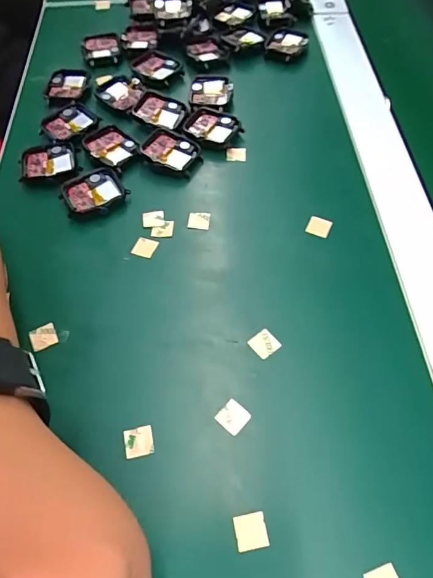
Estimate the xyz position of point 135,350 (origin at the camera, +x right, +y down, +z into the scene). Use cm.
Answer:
(-5.1, 3.9, 26.5)

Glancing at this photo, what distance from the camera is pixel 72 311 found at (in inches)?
10.99

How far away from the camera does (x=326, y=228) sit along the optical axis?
1.007 ft

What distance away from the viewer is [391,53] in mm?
640

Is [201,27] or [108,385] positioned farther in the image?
[201,27]

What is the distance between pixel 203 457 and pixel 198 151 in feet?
0.776

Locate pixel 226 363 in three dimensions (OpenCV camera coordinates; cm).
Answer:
(0.6, 4.6, 25.9)

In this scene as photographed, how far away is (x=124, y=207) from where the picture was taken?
12.92 inches

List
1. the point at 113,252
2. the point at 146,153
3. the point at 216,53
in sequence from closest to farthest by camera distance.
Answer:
the point at 113,252 < the point at 146,153 < the point at 216,53

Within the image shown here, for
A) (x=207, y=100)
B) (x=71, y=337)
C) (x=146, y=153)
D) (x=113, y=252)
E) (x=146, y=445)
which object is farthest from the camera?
(x=207, y=100)

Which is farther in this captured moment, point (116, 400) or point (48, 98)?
point (48, 98)

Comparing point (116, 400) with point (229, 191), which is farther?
point (229, 191)

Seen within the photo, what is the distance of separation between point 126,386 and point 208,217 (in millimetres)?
137

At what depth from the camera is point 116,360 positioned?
0.263 metres

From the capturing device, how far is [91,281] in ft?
0.957

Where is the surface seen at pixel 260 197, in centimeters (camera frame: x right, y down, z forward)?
(3.6, -7.5, 34.6)

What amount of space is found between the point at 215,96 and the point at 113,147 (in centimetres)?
10.8

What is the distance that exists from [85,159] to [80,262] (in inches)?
3.80

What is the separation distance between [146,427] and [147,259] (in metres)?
0.116

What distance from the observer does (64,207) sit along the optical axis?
0.321 metres

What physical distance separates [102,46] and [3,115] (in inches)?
14.37

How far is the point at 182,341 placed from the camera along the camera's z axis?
0.267 meters

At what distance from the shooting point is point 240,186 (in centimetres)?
33.9
